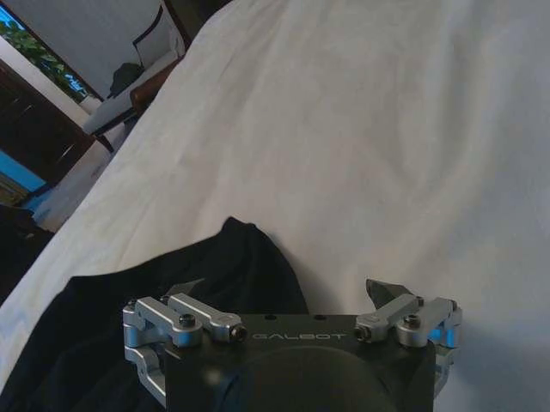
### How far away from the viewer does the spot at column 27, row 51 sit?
430.8 cm from the camera.

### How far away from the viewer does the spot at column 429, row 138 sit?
25.5 cm from the camera.

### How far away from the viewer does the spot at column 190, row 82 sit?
79.0 cm from the camera.

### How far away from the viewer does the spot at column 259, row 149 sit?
39.3 cm from the camera.

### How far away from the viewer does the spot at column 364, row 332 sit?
12.3 cm from the camera.

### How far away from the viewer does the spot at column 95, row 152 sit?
417.3 cm from the camera.

